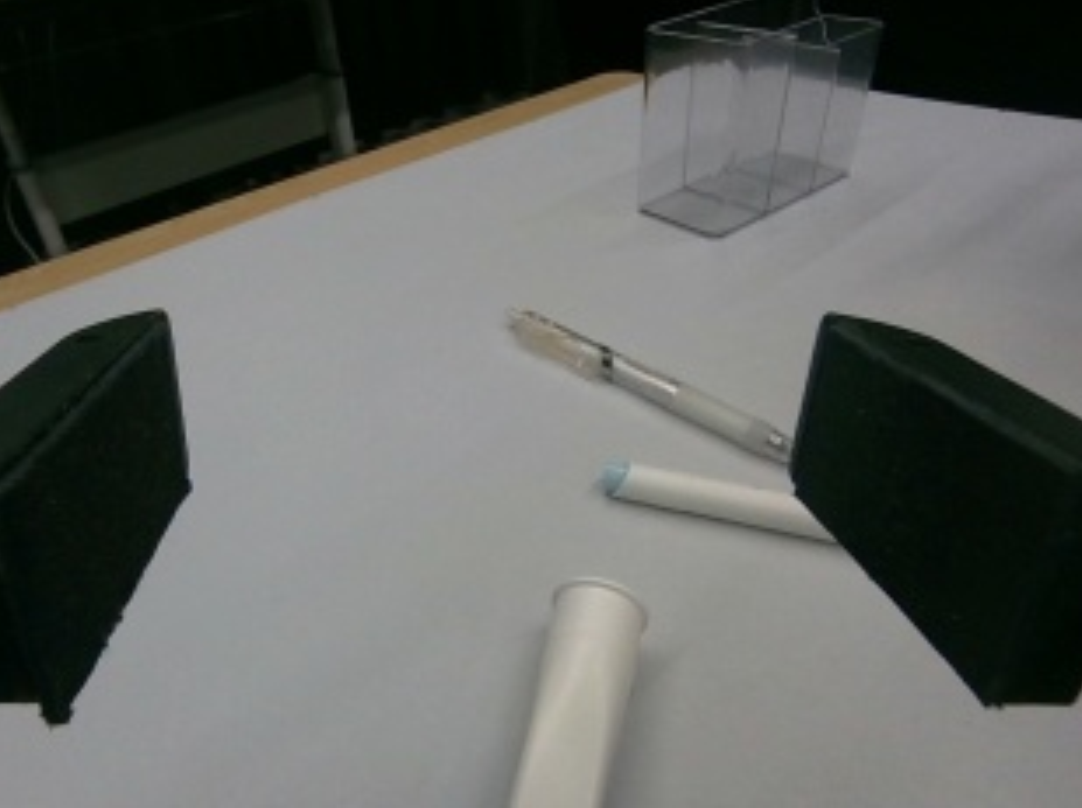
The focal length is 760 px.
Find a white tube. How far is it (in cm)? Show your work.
Location: (590, 655)
Edges: (538, 689), (624, 708)
Span in the image = sqrt((624 - 538)**2 + (708 - 689)**2) = 88 px
Actual span ~ 2.1 cm
Depth = focal length * actual span / span in the image = 760 * 2.1 / 88 = 18.1 cm
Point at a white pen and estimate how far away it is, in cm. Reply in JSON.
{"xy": [551, 341], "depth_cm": 34.1}
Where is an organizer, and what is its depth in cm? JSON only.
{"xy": [761, 64], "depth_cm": 37.3}
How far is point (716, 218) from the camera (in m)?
0.426
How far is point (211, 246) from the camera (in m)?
0.476
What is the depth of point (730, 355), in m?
0.327
